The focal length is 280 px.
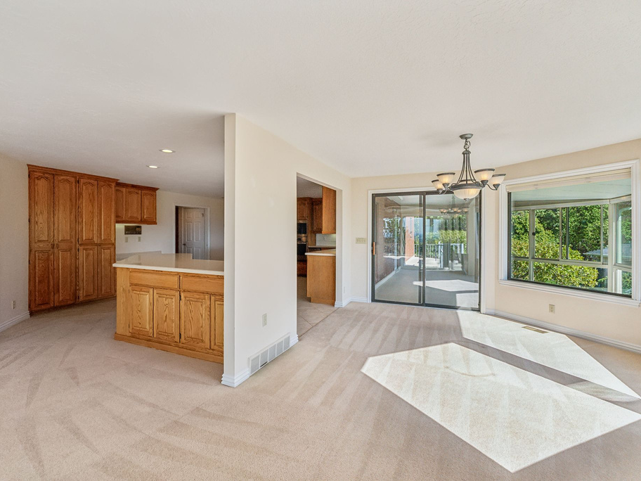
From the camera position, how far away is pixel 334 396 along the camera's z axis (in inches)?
91.5

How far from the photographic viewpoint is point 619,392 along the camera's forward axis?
2.46 m

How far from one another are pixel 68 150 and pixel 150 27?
309cm

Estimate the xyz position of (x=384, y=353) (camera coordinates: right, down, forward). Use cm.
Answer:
(70, 125, 317)

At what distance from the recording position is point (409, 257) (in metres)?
5.26

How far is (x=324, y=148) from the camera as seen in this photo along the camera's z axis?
3522 mm

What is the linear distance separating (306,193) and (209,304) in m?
4.84

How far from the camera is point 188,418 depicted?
6.60 feet

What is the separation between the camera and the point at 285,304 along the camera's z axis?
3.27 m

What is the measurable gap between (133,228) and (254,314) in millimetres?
5097

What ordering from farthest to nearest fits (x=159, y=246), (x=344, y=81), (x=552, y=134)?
(x=159, y=246) > (x=552, y=134) > (x=344, y=81)

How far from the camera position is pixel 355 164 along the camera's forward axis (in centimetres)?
437

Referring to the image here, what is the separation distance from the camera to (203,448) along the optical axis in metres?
1.73

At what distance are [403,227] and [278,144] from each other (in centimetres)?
306

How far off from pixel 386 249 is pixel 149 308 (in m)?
3.95

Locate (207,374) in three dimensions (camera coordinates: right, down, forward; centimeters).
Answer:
(-107, 126, 265)

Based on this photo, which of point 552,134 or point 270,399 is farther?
point 552,134

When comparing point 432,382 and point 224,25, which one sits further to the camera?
point 432,382

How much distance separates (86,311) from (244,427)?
4297 mm

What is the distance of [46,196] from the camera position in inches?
174

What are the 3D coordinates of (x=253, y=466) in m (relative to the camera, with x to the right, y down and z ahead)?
(-0.39, 1.29, 1.61)

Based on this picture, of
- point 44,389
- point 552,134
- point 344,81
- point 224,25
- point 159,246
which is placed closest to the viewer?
point 224,25

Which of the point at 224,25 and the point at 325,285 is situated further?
the point at 325,285
